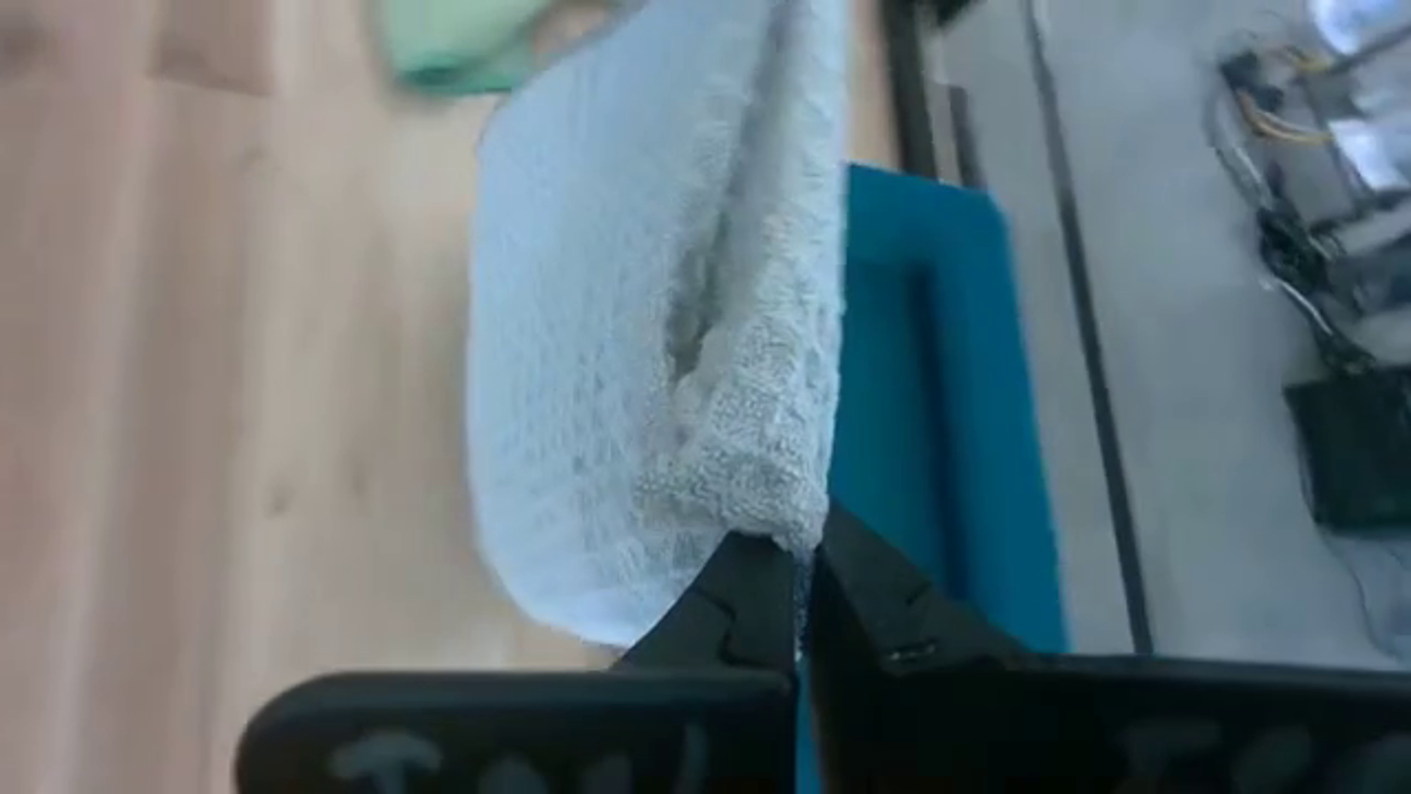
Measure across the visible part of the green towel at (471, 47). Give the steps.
Physical size ~ 6.5 cm
Endpoints: (384, 47), (532, 47)
Apparent size = 532 - 384 = 148 px
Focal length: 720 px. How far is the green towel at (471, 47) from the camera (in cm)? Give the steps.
Distance from the camera = focal length * physical size / apparent size = 720 * 6.5 / 148 = 31.6 cm
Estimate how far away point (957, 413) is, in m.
0.372
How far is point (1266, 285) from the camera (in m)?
2.279
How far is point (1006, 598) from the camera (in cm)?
35.3
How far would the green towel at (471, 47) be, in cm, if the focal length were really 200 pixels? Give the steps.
Distance from the camera = focal length * physical size / apparent size = 200 * 6.5 / 148 = 8.8 cm
